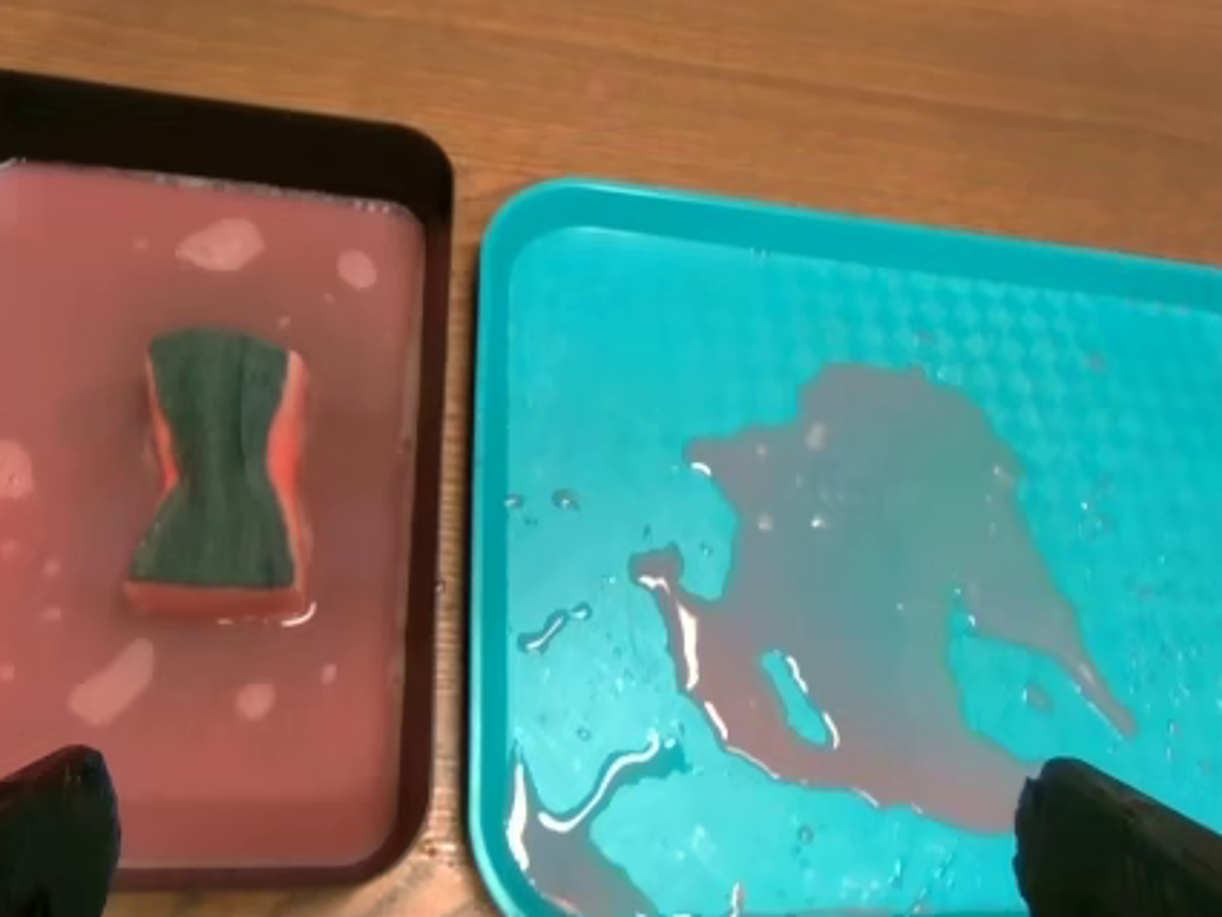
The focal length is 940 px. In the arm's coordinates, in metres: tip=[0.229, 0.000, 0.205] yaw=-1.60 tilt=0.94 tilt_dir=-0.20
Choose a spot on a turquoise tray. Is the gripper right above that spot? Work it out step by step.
Turquoise tray: pixel (677, 858)
Where the gripper would land: (408, 885)
Offset right in the picture: about 0.085 m
Offset up in the picture: about 0.009 m
Picture right, in the arm's axes = (cos(yaw), sin(yaw)) = (cos(-1.60), sin(-1.60)) = (-0.029, -1.000)
Picture up, in the arm's axes = (-sin(yaw), cos(yaw)) = (1.000, -0.029)
Move = offset right * picture right + offset up * picture up = 0.085 * (-0.029, -1.000) + 0.009 * (1.000, -0.029) = (0.007, -0.085) m
New position = tip + move = (0.229, 0.000) + (0.007, -0.085) = (0.236, -0.085) m
Length of the move = sqrt(0.007^2 + (-0.085)^2) = 0.085 m
Lined up (within 0.02 m)? 0.085 >= 0.02, so no
